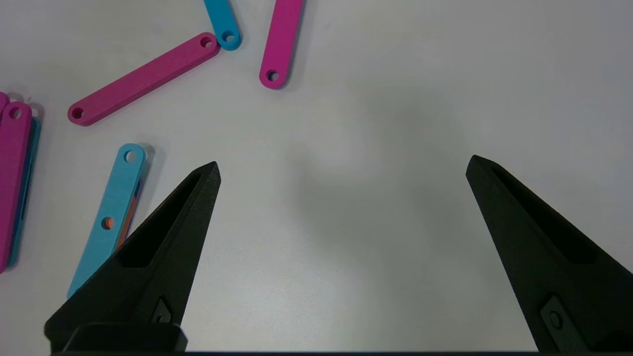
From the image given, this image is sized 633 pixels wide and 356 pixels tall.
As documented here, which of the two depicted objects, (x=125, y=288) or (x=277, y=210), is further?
(x=277, y=210)

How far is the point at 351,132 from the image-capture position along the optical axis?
0.24 metres

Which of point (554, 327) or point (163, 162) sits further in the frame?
point (163, 162)

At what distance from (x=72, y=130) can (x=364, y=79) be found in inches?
9.10

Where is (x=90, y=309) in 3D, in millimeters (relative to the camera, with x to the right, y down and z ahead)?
(-48, 27, 67)

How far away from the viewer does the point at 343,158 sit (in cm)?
23.8

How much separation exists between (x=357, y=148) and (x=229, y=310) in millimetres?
148

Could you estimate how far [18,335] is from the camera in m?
0.23

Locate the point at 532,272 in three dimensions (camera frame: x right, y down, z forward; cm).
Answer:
(5.8, 2.5, 8.7)

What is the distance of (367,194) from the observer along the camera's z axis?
0.23 meters

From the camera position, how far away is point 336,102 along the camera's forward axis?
24.5 cm

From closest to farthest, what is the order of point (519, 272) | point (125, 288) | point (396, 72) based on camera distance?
point (125, 288)
point (519, 272)
point (396, 72)

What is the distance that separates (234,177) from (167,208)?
144 millimetres

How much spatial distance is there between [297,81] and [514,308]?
0.22 metres

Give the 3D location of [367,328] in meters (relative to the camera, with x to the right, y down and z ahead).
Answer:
(0.033, 0.100, 0.219)

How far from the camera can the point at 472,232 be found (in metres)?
0.23

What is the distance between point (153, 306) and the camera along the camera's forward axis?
76 mm

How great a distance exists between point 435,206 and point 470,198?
1.00 inches

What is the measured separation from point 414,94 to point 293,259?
15.2cm

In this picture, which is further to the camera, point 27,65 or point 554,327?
point 27,65

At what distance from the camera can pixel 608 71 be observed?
0.788 feet

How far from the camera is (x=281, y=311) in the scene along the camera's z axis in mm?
224

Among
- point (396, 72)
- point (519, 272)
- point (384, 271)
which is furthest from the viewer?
point (396, 72)
